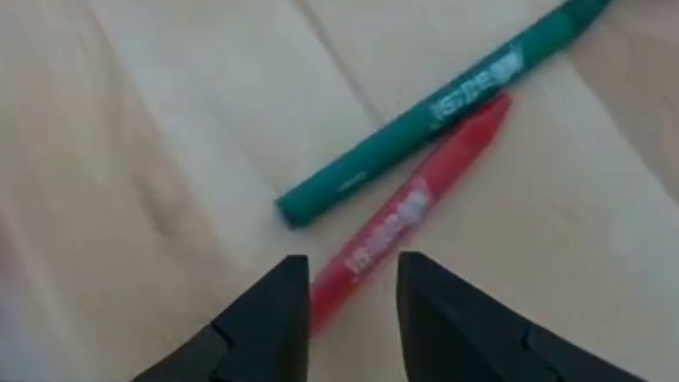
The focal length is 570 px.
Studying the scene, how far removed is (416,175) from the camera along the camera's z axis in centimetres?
12.4

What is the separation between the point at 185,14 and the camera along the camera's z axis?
0.136m

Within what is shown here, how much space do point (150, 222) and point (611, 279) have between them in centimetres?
10.1

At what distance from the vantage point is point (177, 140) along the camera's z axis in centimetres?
13.1

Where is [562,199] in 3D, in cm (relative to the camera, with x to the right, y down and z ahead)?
(4.7, 0.2, 12.3)

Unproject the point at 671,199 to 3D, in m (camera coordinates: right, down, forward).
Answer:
(0.069, 0.002, 0.122)

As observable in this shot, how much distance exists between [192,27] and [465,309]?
0.095 metres

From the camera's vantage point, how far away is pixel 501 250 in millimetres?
122

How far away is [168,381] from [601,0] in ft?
0.388

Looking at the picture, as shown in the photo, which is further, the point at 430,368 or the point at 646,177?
the point at 646,177

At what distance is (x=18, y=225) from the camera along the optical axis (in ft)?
0.427

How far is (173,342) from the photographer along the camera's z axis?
123 millimetres

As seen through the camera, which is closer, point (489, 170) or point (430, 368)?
point (430, 368)

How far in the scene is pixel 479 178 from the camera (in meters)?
0.125

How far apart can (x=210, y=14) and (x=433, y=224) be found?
73mm

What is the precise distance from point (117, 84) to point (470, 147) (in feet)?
0.278

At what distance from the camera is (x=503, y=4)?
132 millimetres

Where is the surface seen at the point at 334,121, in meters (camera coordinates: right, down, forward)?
(-0.001, -0.016, 0.130)

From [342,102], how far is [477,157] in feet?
0.107

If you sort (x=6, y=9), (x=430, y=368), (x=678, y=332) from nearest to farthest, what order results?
(x=430, y=368), (x=678, y=332), (x=6, y=9)

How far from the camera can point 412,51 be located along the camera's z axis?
0.131 meters

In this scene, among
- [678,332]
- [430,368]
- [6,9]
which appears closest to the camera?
[430,368]
